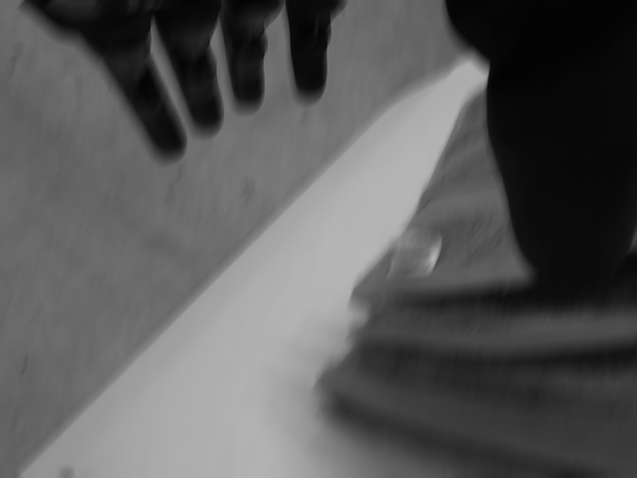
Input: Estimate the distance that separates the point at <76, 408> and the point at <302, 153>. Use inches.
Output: I'd say 22.3 inches.
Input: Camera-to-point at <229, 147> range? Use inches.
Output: Looks like 27.5 inches.
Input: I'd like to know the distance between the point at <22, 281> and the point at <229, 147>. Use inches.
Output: Approximately 14.7 inches.
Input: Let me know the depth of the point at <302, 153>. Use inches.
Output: Depth: 30.7 inches.
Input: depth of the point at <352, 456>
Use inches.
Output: I'd say 7.7 inches.
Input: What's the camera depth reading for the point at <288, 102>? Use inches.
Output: About 30.2 inches.
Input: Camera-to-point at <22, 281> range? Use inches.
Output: About 20.9 inches from the camera.
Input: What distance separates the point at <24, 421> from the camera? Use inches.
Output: It's about 20.7 inches away.
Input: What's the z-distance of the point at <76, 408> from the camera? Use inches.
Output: Roughly 21.9 inches from the viewpoint.
